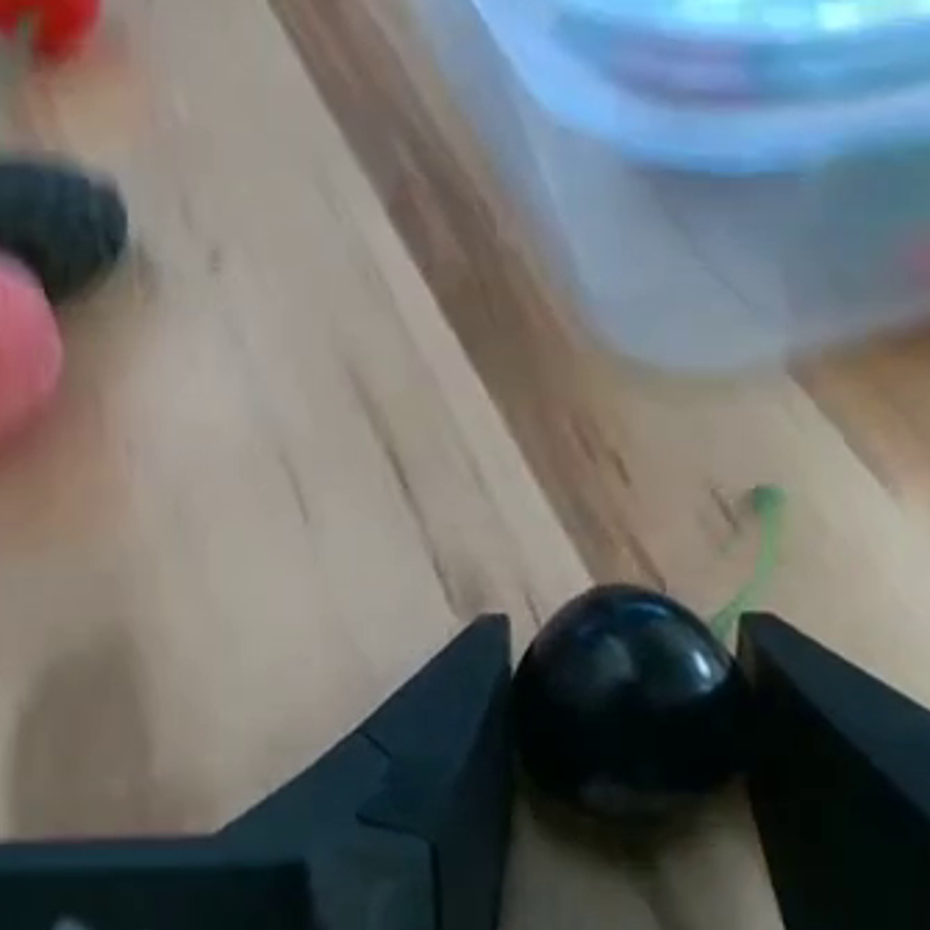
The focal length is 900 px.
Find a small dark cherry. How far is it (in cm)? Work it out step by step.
Pixel: (623, 706)
Opposite edges: (630, 584), (630, 812)
Apparent size = 812 - 584 = 228 px
Physical size ~ 2.4 cm
Depth = focal length * physical size / apparent size = 900 * 2.4 / 228 = 9.5 cm
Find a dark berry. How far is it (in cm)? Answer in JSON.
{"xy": [29, 215], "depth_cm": 13.3}
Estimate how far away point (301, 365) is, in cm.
14.0
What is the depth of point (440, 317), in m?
0.15
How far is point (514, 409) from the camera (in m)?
0.14
